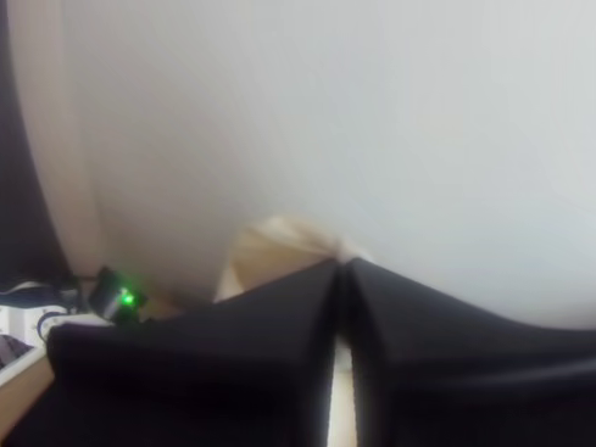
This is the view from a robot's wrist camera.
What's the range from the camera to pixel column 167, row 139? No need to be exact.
The camera is 33 in from pixel column 167, row 139.

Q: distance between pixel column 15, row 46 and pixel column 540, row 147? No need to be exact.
It comes to 64 in.

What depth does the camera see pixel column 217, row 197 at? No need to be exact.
The depth is 32 in.

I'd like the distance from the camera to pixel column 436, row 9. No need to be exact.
About 18 in.

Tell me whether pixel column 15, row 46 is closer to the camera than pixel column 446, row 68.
no

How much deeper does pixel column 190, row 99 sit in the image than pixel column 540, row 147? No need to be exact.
11 in, approximately.

